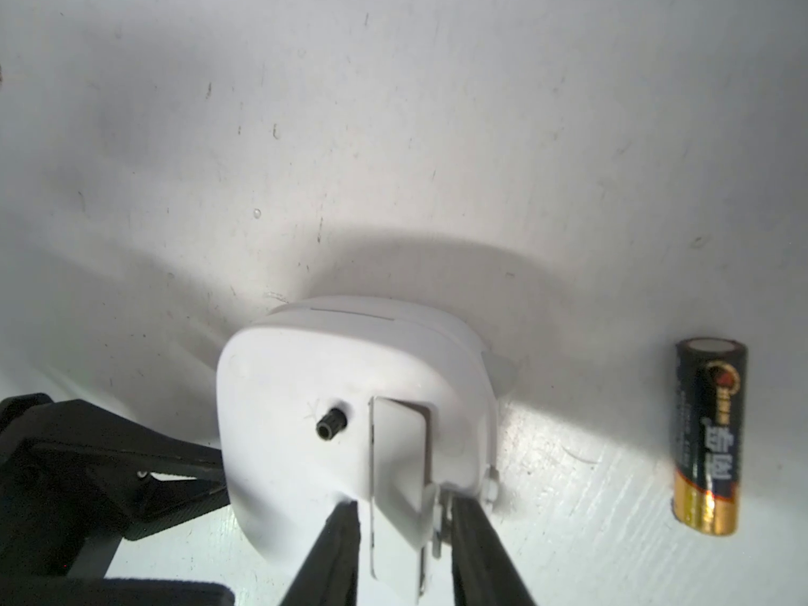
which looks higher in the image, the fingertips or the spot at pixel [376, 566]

The fingertips

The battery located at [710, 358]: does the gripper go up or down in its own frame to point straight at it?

Up

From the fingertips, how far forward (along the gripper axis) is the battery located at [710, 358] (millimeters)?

14 millimeters

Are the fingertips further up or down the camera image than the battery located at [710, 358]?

Down

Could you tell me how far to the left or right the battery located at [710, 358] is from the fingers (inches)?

Right by 3.3 inches

